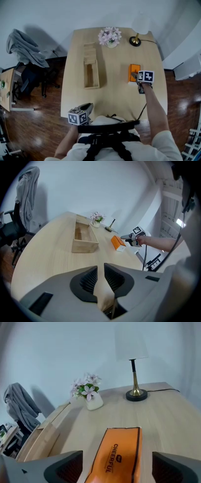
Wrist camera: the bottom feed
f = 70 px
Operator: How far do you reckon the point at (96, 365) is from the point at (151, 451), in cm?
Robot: 69.0 centimeters
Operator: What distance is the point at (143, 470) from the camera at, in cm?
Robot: 10.5 centimeters
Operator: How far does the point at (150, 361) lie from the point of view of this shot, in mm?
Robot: 489 millimeters
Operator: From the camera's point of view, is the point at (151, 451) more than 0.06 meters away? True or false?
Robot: True
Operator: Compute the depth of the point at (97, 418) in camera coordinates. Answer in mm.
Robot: 352 millimeters
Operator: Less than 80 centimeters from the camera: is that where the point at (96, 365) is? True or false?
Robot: True
